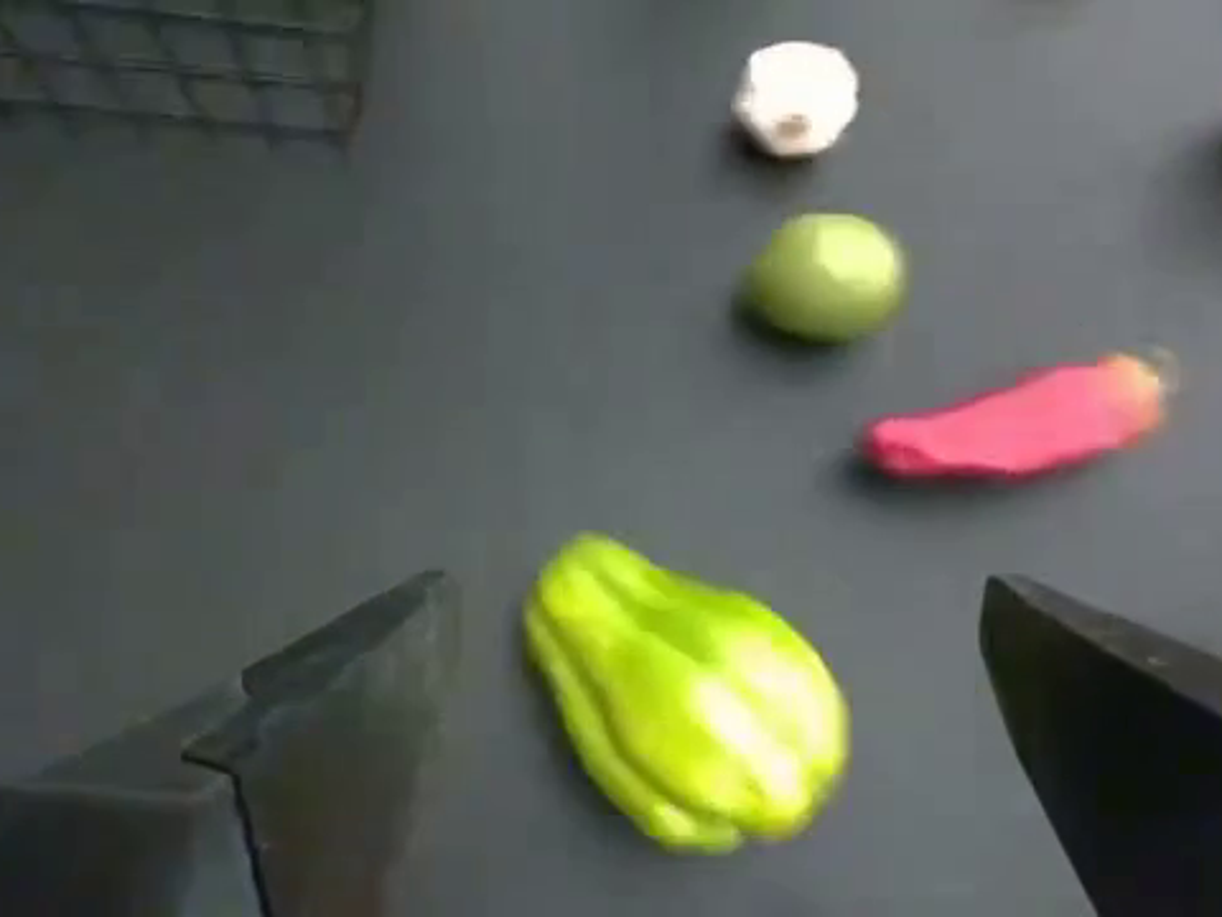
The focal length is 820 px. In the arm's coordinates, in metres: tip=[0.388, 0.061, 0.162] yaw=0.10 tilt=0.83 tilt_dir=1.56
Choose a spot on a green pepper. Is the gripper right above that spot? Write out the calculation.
Green pepper: pixel (688, 689)
Where the gripper would land: (642, 736)
Offset right in the image ≈ 0.012 m
Offset up in the image ≈ 0.012 m
Image right, in the arm's axes = (cos(yaw), sin(yaw)) = (cos(0.10), sin(0.10)) = (0.995, 0.100)
Image up, in the arm's axes = (-sin(yaw), cos(yaw)) = (-0.100, 0.995)
Move = offset right * image right + offset up * image up = 0.012 * (0.995, 0.100) + 0.012 * (-0.100, 0.995) = (0.011, 0.013) m
Target = tip + move = (0.388, 0.061) + (0.011, 0.013) = (0.399, 0.074) m
Distance to move = sqrt(0.011^2 + 0.013^2) = 0.017 m
Lined up (within 0.02 m)? 0.017 < 0.02, so yes
